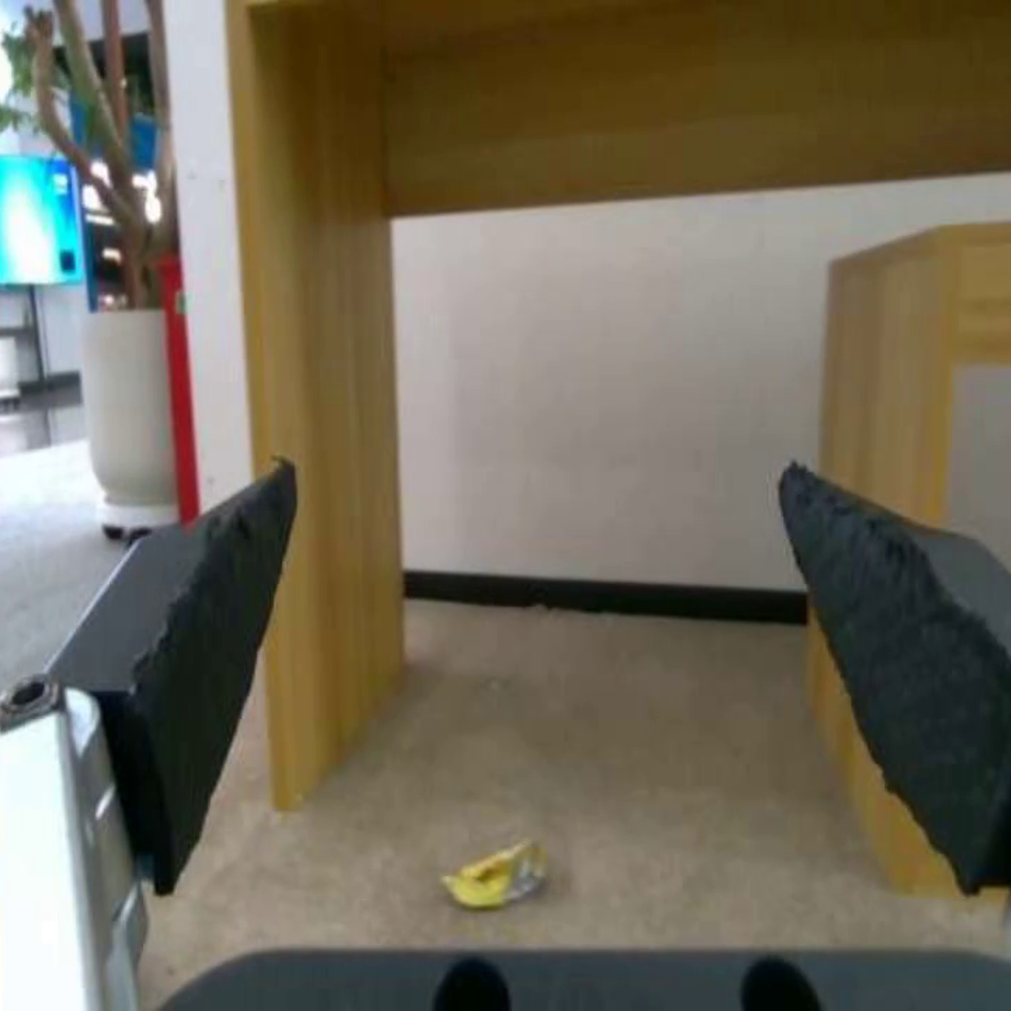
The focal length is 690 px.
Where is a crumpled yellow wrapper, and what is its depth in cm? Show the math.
Location: (496, 874)
Edges: (453, 899), (546, 859)
Span in pixels = sqrt((546 - 453)**2 + (899 - 859)**2) = 101 px
Physical span ~ 11.0 cm
Depth = focal length * physical span / span in pixels = 690 * 11.0 / 101 = 75.1 cm
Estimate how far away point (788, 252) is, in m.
1.273
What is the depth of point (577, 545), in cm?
144.5
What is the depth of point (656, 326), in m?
1.350
